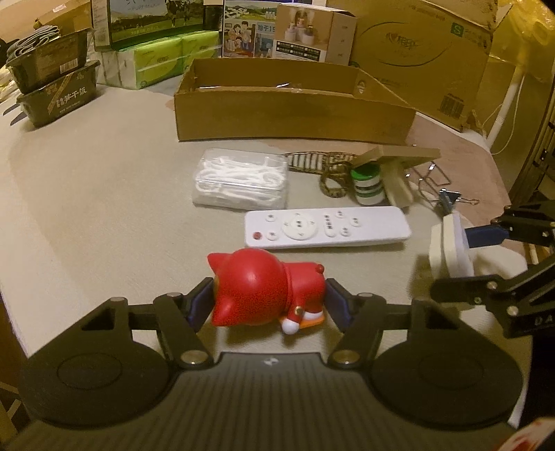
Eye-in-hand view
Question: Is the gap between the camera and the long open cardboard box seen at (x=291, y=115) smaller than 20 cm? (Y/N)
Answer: N

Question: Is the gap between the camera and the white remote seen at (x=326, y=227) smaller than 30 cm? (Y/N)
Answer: Y

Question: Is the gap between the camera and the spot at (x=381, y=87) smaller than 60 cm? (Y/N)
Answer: Y

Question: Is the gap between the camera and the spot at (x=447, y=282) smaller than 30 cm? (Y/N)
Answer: Y

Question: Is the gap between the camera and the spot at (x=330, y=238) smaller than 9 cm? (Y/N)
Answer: N

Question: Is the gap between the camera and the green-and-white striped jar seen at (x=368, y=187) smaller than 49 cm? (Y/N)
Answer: Y

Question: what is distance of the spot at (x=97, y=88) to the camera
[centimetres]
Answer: 46.9 cm

